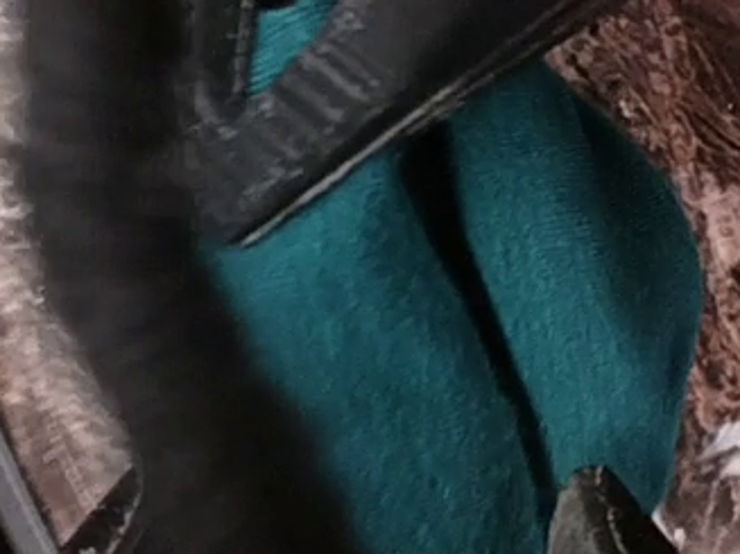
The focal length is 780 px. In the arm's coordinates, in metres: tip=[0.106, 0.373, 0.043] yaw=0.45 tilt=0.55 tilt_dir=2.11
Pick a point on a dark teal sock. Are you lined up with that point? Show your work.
Dark teal sock: pixel (351, 308)
Spot straight below the gripper: (384, 430)
Offset right in the picture ~ -0.005 m
Offset up in the picture ~ 0.018 m
Picture right, in the arm's axes = (cos(yaw), sin(yaw)) = (cos(0.45), sin(0.45)) = (0.900, 0.435)
Picture up, in the arm's axes = (-sin(yaw), cos(yaw)) = (-0.435, 0.900)
Move = offset right * picture right + offset up * picture up = -0.005 * (0.900, 0.435) + 0.018 * (-0.435, 0.900) = (-0.012, 0.014) m
Target = tip + move = (0.106, 0.373) + (-0.012, 0.014) = (0.094, 0.387) m
Distance to move = sqrt((-0.012)**2 + 0.014**2) = 0.018 m
Lined up (within 0.02 m)? 0.018 < 0.02, so yes
